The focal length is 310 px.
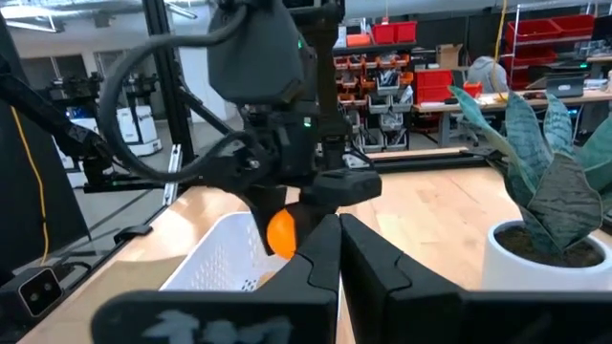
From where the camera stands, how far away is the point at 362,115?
6.892 feet

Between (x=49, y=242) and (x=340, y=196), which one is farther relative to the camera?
(x=49, y=242)

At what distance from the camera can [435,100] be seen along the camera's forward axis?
2.127 meters

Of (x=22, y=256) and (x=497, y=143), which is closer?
(x=497, y=143)

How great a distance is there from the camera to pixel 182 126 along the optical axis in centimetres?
67.9

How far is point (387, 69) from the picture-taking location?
76.62 inches

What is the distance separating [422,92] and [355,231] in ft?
7.308

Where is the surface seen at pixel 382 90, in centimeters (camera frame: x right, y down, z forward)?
(48.4, -52.2, 195.8)

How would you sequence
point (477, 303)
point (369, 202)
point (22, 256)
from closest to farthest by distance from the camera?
1. point (477, 303)
2. point (369, 202)
3. point (22, 256)

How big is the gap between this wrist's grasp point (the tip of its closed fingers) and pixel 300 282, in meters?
0.051

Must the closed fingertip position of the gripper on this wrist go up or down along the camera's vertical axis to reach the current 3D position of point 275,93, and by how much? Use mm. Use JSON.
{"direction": "up", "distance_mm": 70}

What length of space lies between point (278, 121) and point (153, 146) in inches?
154.20

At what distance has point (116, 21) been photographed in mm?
3817

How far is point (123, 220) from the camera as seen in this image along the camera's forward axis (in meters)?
2.370

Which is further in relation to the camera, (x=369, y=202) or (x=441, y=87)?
(x=441, y=87)

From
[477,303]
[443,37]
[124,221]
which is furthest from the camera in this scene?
[443,37]

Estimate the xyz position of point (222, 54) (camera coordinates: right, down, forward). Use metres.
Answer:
(-0.053, -0.075, 0.196)

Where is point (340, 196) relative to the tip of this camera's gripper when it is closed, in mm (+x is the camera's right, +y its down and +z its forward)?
(14, -1, 116)

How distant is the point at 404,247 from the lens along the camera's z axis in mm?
423

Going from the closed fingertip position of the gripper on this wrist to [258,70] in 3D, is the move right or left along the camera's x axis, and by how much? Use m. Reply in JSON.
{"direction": "left", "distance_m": 0.041}

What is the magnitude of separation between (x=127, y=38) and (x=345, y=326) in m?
4.594

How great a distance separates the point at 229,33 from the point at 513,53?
4.029 m

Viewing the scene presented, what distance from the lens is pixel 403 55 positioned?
195.7cm

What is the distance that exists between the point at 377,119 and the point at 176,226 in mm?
1760

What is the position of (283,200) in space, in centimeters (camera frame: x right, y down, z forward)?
(-2.2, 2.6, 29.9)

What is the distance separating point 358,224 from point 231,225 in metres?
0.303

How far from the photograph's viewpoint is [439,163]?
0.712 m
